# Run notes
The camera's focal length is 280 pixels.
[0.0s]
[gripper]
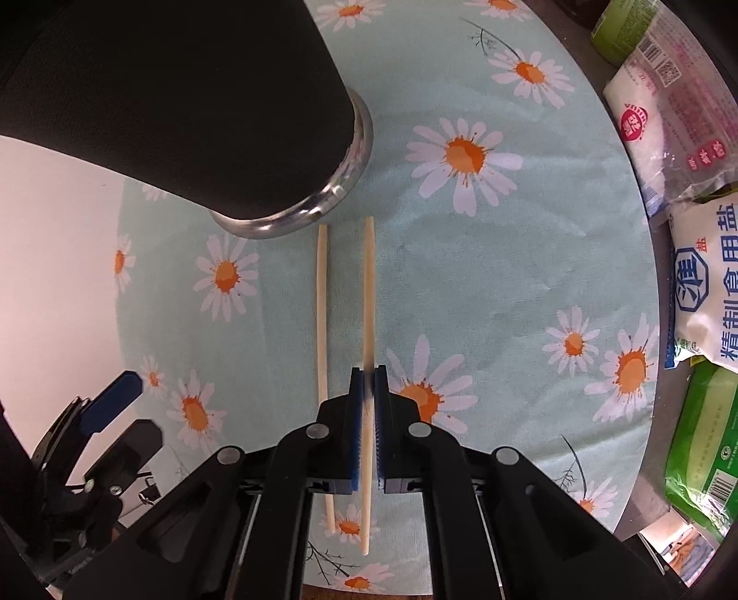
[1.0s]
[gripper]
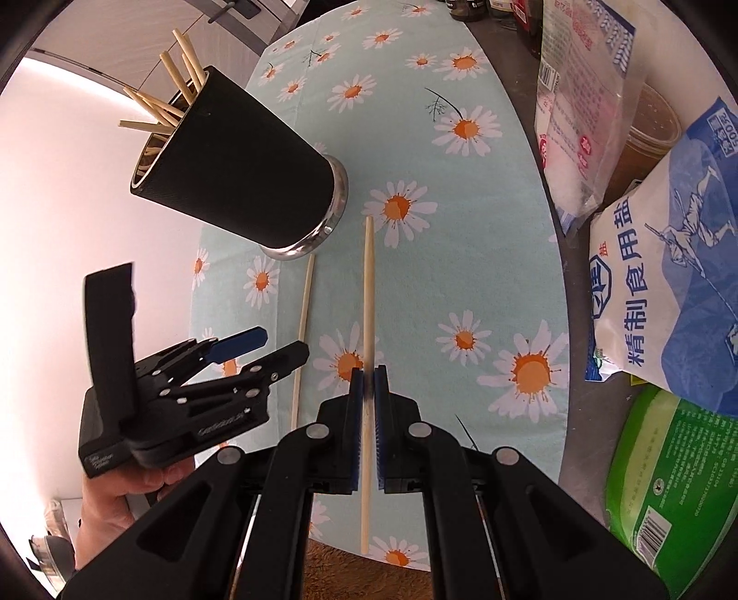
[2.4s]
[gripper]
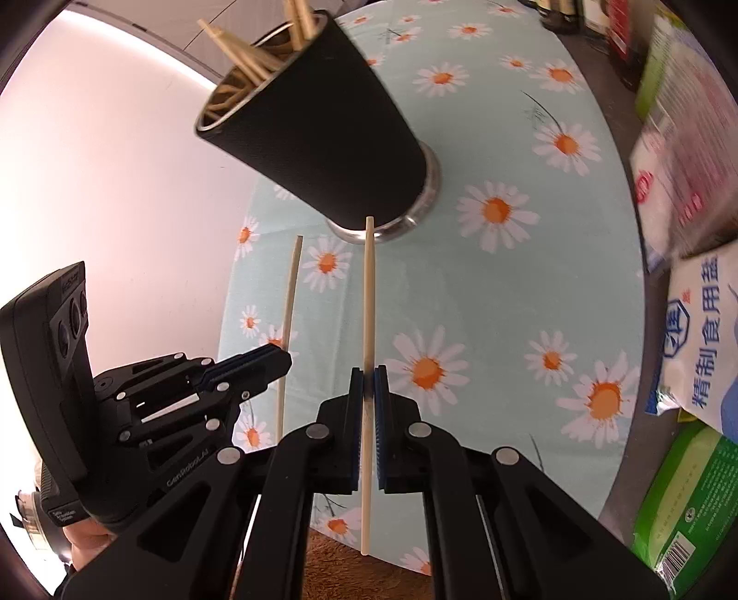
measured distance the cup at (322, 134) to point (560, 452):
25cm
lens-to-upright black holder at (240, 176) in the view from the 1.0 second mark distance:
16cm
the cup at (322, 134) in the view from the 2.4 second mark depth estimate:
13cm
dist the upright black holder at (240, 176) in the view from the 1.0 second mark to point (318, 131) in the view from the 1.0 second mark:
17cm
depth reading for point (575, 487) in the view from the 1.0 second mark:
13cm
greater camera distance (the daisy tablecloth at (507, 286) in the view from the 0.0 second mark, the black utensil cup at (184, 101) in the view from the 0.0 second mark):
The daisy tablecloth
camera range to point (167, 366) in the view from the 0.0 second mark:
17cm
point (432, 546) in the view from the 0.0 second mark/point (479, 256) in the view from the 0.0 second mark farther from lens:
Point (479, 256) in the view from the 0.0 second mark
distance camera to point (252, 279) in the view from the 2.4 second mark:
31cm
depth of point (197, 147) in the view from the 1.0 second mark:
13cm
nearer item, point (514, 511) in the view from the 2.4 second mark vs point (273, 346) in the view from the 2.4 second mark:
Point (514, 511) in the view from the 2.4 second mark
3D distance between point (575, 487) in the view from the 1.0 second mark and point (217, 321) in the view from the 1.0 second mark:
39cm
